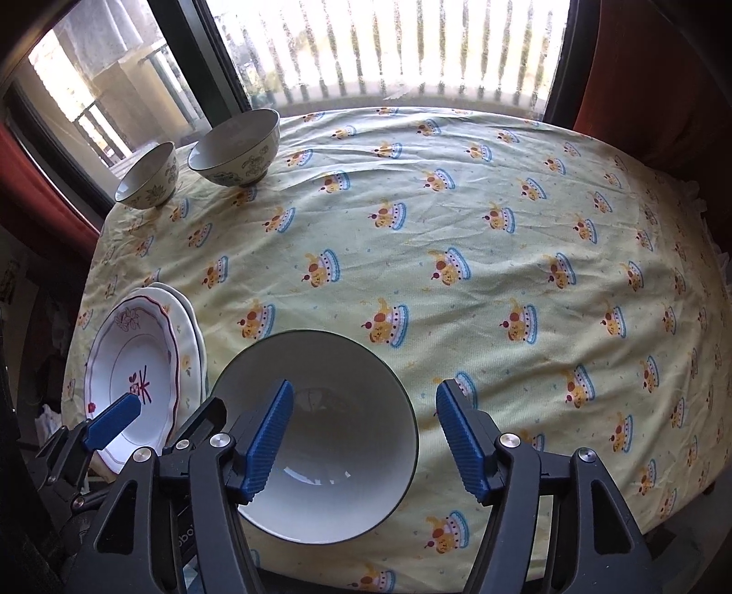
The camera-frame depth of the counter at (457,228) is 25.8 centimeters.
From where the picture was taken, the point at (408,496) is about 17.8 centimeters away.
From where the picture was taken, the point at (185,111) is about 160.8 centimeters away.
